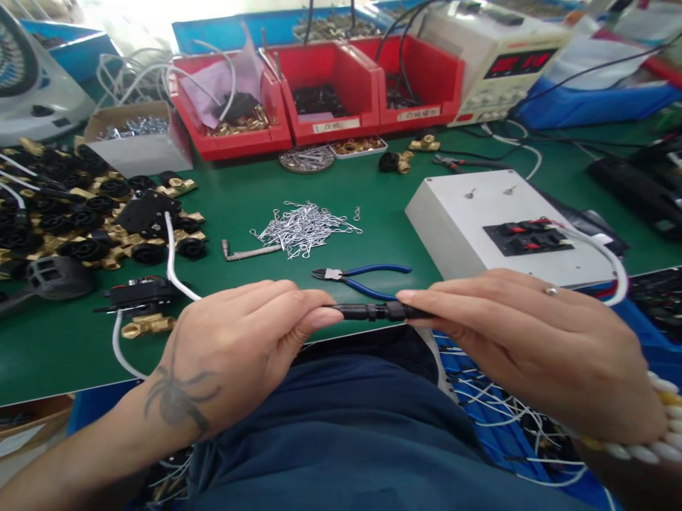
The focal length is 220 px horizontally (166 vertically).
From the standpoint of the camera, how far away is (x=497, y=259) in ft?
0.792

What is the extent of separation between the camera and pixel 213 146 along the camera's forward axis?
0.352 metres

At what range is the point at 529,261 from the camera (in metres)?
0.242

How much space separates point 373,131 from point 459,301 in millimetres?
461

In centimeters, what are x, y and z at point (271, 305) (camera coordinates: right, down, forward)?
(-3.4, 3.3, 10.4)

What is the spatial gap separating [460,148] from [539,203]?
29.1 cm

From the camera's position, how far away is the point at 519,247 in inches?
9.60

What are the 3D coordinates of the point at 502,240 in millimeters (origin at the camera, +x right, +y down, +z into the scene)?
(160, -18, 253)

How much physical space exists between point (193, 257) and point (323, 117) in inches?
18.21

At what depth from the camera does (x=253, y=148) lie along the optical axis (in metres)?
0.377

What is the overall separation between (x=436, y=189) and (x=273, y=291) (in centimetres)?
26.8

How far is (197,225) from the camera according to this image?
0.294 m

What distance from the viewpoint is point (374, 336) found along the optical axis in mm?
351

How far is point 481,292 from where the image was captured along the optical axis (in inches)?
4.46

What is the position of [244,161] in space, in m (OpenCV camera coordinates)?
(-0.189, -0.244, 0.430)

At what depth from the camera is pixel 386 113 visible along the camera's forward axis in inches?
16.68
